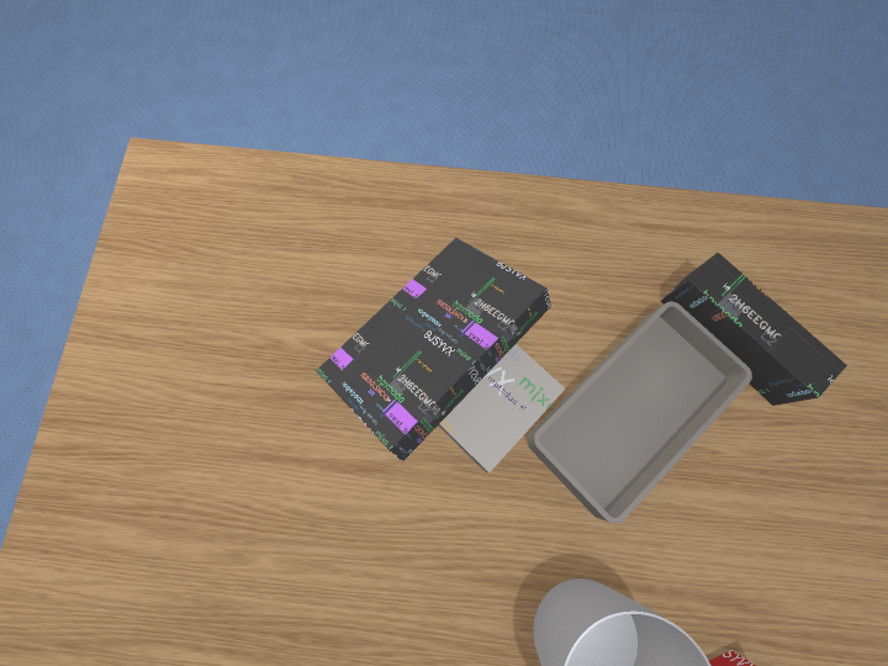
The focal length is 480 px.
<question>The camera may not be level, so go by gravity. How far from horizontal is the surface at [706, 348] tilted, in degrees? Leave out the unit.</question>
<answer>89</answer>
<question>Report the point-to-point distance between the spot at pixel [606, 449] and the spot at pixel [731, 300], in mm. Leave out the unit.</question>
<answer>132</answer>
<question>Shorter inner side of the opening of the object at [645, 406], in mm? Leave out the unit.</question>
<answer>69</answer>
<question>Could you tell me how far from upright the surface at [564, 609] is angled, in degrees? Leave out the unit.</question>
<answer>3</answer>
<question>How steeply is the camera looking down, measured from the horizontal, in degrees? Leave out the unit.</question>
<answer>75</answer>
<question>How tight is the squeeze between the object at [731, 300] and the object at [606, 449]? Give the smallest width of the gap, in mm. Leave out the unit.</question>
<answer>7</answer>
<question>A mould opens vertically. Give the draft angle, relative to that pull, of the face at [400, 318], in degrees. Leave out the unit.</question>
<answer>63</answer>
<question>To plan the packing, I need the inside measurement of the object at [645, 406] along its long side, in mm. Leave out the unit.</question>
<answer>138</answer>
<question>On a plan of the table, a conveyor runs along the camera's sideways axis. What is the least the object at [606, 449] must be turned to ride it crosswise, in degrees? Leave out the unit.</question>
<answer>45</answer>
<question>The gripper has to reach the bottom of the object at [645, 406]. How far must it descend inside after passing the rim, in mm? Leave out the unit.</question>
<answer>24</answer>
